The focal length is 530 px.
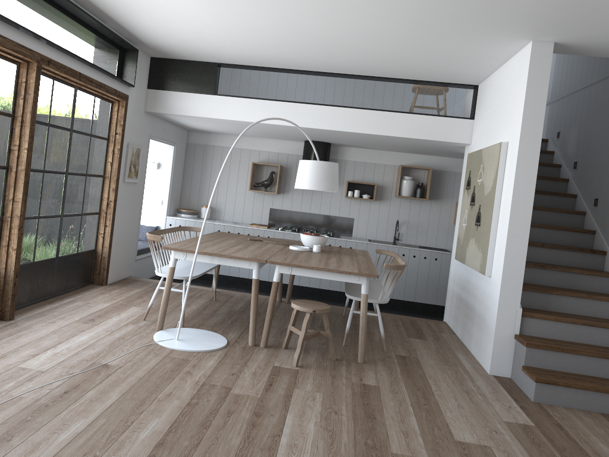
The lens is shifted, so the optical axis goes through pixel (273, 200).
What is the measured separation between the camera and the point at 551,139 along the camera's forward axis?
6.93 m

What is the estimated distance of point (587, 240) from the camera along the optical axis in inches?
213

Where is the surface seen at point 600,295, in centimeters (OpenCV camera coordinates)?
(290, 85, 467)

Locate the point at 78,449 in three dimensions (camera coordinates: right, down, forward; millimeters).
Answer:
(-937, 1200, 2530)

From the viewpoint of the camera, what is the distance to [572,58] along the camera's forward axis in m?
6.59

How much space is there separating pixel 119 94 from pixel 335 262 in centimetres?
312

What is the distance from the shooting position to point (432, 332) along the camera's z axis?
5757 millimetres

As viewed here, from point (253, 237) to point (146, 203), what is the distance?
2.48m

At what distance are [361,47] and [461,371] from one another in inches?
124

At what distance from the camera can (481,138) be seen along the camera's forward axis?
5.74m

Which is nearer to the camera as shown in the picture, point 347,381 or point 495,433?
point 495,433

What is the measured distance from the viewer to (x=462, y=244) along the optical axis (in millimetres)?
5738

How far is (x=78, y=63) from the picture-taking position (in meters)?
5.01

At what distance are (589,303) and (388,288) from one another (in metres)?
1.75

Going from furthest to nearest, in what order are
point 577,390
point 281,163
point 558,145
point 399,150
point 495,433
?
point 281,163 → point 399,150 → point 558,145 → point 577,390 → point 495,433

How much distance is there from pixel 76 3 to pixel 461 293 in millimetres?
4898

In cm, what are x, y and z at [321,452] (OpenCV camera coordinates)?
(25, 133, 278)

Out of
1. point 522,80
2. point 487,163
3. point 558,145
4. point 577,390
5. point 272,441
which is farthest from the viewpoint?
point 558,145

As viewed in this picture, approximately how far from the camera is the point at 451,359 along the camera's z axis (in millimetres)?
4809

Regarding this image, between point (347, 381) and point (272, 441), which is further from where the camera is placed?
point (347, 381)

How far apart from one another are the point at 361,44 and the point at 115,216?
341cm

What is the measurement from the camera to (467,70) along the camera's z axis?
5586mm

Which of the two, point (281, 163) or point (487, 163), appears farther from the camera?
point (281, 163)
